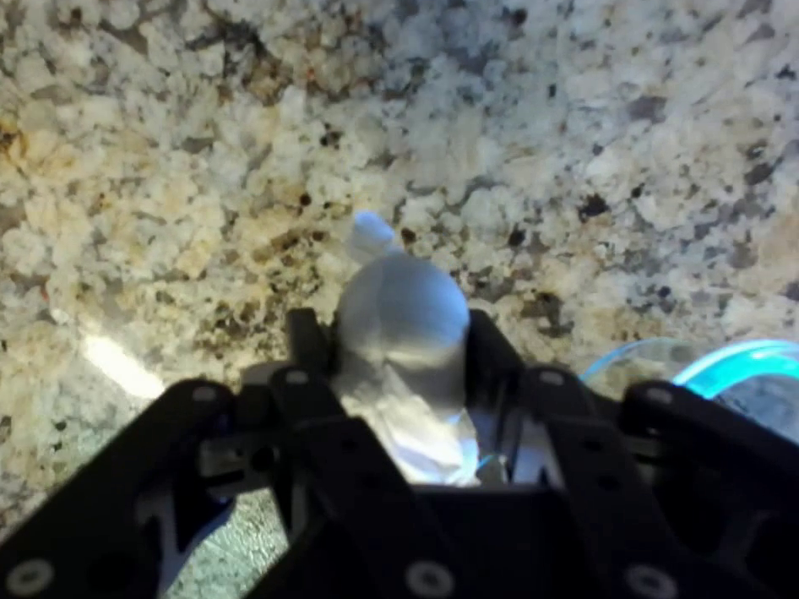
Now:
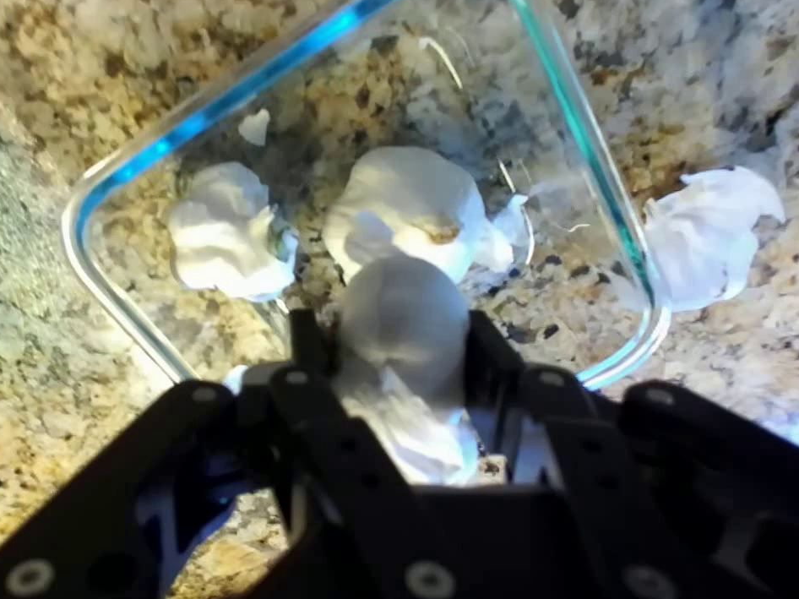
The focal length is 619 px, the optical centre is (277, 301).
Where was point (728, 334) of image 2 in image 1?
out of view
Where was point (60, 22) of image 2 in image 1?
hidden
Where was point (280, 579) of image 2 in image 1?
on the gripper
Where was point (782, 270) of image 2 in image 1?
out of view
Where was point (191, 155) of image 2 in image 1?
hidden
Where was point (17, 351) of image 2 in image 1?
out of view
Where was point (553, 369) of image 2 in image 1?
on the gripper
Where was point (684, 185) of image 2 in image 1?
out of view
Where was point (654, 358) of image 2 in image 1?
out of view
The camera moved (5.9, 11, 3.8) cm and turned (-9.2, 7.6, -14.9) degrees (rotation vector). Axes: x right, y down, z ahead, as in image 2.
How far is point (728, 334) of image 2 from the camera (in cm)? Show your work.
In image 1: out of view, so can't triangulate
Estimated depth ≈ 28.9 cm
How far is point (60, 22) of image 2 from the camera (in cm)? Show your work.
In image 1: hidden, so can't triangulate
Estimated depth ≈ 22.7 cm
